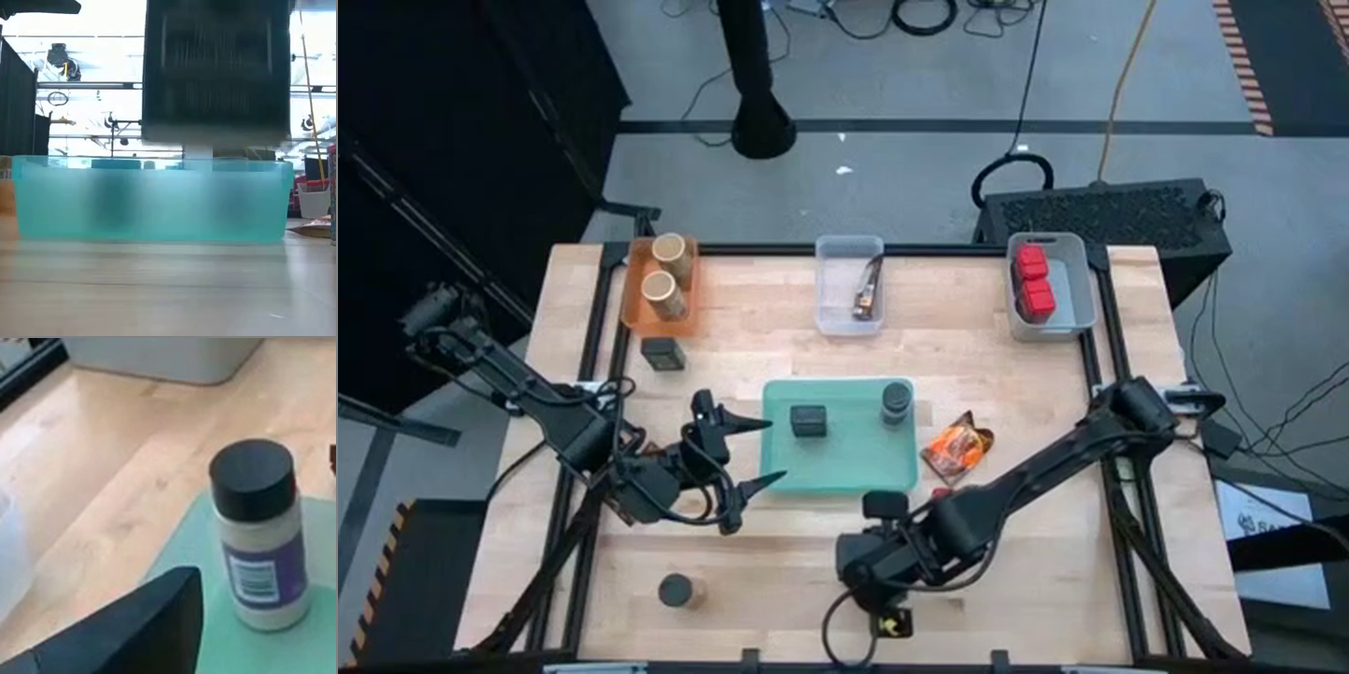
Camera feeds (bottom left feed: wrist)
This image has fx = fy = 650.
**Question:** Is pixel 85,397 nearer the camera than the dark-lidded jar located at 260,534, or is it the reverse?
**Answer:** dark-lidded jar located at 260,534

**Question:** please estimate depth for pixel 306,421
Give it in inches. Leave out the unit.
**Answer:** 21.7

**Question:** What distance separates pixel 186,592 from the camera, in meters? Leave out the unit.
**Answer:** 0.101

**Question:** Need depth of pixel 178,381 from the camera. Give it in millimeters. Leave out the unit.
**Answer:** 639

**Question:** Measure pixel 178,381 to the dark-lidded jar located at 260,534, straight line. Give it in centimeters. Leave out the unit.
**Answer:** 32.9

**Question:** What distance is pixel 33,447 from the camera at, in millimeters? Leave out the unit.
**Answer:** 598

